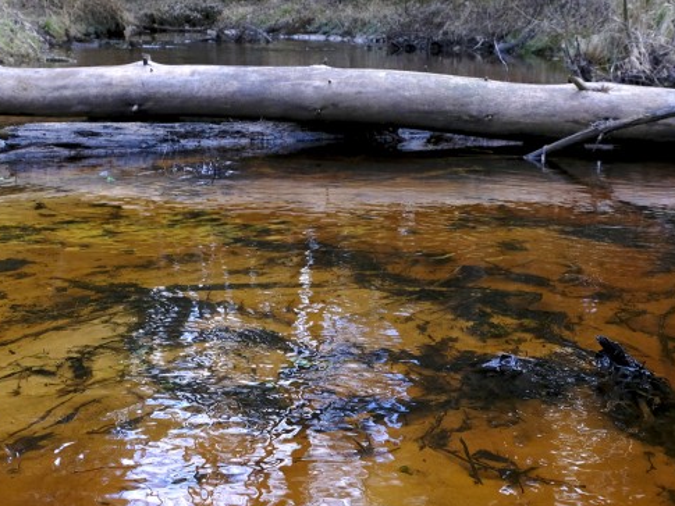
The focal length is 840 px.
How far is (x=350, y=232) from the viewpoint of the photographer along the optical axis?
3.78 metres

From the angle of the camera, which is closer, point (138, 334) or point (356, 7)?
point (138, 334)

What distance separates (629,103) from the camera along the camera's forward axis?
567 cm

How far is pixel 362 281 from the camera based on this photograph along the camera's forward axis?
308cm

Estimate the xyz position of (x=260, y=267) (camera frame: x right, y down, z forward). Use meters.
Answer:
(-0.30, 0.05, 3.22)

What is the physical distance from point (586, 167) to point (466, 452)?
412cm

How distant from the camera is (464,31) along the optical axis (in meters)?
15.2

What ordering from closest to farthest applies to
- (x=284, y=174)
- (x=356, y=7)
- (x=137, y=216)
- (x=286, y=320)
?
(x=286, y=320) → (x=137, y=216) → (x=284, y=174) → (x=356, y=7)

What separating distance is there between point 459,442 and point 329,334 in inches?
26.7

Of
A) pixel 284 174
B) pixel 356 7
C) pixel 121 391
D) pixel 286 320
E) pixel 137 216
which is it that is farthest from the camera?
pixel 356 7

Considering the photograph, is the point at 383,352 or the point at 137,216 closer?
the point at 383,352

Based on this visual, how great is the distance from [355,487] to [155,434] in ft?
1.58

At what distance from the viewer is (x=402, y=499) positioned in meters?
1.76

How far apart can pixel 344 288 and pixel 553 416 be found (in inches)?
40.6

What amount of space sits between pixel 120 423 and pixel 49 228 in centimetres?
194

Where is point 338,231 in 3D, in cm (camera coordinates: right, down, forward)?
(0, -10, 380)

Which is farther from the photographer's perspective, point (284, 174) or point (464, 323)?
point (284, 174)

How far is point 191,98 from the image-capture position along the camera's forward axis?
5510 mm

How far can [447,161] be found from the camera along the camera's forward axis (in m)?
5.78

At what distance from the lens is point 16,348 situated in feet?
7.72

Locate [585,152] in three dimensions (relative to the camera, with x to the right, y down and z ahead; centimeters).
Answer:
(168, -71, 604)

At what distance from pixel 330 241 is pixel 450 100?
7.53ft

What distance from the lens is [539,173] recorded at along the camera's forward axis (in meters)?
5.45
